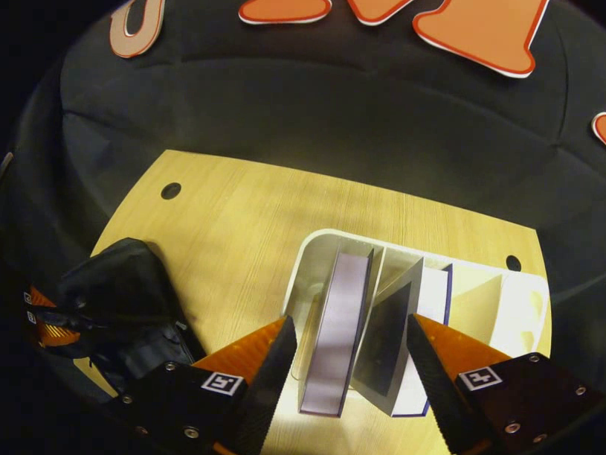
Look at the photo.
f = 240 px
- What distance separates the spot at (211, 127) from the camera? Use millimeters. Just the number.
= 443
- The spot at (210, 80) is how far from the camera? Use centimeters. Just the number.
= 30.6
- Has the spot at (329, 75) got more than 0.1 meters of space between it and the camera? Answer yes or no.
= yes
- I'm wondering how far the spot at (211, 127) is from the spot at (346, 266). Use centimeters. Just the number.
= 44.7
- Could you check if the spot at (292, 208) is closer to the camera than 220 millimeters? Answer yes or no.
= no
